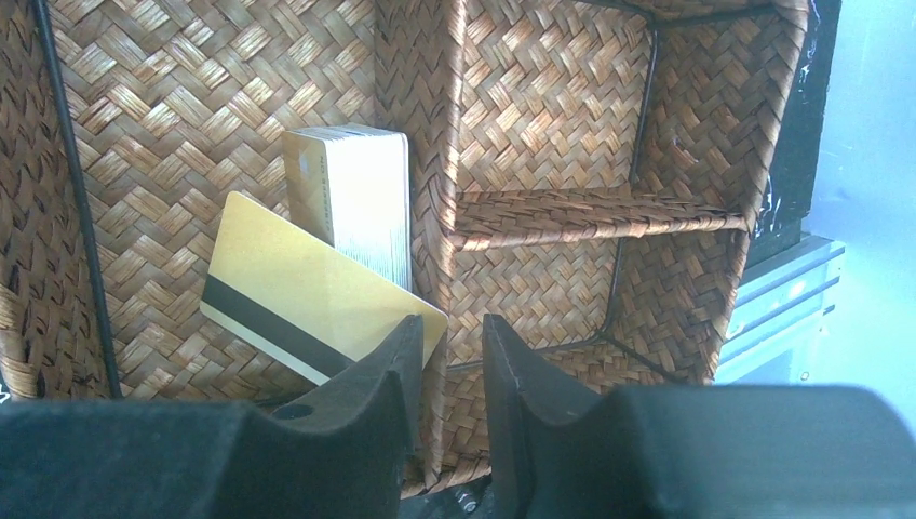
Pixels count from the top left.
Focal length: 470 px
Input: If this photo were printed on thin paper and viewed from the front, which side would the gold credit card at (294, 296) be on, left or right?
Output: left
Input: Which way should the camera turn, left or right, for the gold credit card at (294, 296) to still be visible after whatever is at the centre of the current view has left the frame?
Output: left
